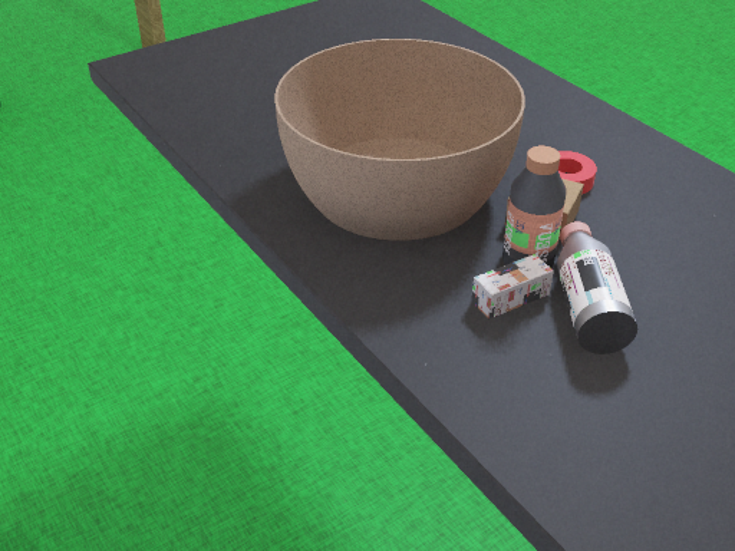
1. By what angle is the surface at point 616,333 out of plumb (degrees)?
0
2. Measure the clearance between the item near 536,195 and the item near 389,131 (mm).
27
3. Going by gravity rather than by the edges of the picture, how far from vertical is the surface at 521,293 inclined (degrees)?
0
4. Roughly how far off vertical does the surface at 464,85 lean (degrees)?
9
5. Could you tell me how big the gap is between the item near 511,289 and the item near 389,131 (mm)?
81
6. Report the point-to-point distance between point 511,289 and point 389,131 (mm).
324
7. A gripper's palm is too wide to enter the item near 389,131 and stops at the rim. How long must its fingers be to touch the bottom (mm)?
113
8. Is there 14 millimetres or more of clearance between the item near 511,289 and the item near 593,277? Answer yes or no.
No.
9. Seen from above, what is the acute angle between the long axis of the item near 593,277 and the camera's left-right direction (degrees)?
89
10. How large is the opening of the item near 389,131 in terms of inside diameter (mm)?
252
